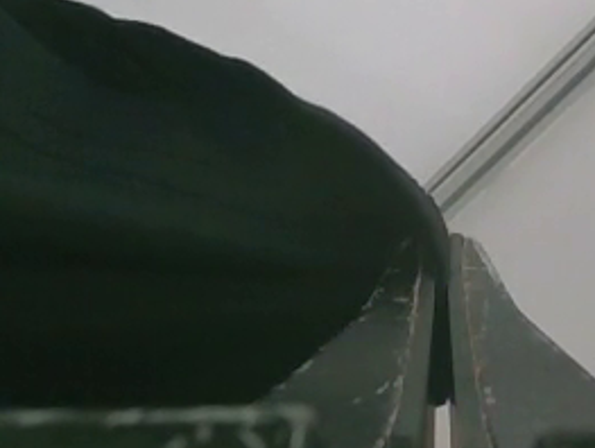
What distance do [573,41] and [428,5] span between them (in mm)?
132

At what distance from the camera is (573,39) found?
0.729 metres

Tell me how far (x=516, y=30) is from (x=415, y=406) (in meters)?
0.691

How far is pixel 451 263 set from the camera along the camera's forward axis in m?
0.128

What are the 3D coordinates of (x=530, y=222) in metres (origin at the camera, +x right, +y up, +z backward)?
(0.190, 0.001, -0.704)

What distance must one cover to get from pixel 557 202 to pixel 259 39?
28.0cm

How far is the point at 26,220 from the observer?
18.2cm

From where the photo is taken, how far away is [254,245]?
0.586 feet

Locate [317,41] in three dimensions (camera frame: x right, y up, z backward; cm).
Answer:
(1.8, 15.3, -73.8)

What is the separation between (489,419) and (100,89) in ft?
0.467

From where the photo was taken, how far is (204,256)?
179 mm

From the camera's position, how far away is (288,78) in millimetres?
761

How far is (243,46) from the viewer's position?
74.2 centimetres

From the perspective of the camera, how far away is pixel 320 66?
0.754 metres

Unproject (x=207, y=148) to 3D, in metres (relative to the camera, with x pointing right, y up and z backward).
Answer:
(-0.018, 0.016, -0.190)

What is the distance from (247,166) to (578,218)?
522mm

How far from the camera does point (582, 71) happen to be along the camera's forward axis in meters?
0.728
